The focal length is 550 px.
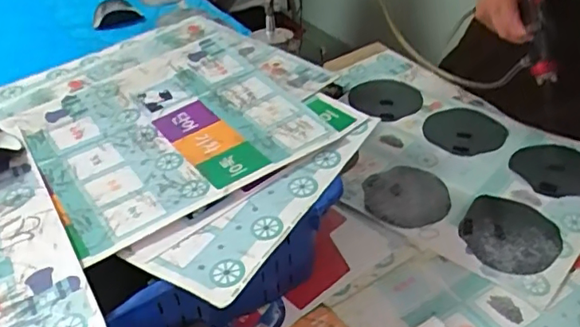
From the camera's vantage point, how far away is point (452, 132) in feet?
3.616

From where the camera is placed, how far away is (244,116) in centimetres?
88.0

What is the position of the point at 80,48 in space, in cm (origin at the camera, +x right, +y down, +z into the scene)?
(-62.2, -34.1, 164.2)

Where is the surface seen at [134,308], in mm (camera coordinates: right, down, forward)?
(-172, 160, 613)

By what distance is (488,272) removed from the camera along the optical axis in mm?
816

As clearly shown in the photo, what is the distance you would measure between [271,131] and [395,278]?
286 millimetres

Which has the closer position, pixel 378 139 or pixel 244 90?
pixel 244 90

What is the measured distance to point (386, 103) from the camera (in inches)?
46.58

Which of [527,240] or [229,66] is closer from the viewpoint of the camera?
[527,240]

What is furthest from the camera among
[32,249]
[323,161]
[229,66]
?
[229,66]

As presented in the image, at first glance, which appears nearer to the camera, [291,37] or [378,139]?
[378,139]

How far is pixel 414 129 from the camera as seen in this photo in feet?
3.647

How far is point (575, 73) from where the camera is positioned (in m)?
1.015

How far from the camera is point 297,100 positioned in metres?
0.923

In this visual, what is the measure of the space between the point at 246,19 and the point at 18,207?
5.336 feet

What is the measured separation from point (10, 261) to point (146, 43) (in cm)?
56.5

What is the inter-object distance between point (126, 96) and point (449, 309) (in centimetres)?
59.4

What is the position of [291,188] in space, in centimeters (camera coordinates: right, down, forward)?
(0.3, 3.3, 73.1)

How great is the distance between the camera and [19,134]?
2.783 ft

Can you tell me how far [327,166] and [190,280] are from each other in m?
0.262

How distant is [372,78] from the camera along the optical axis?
52.61 inches

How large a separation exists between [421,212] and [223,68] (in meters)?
0.422

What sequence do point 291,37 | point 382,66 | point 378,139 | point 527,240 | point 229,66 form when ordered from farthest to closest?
point 382,66 → point 291,37 → point 378,139 → point 229,66 → point 527,240
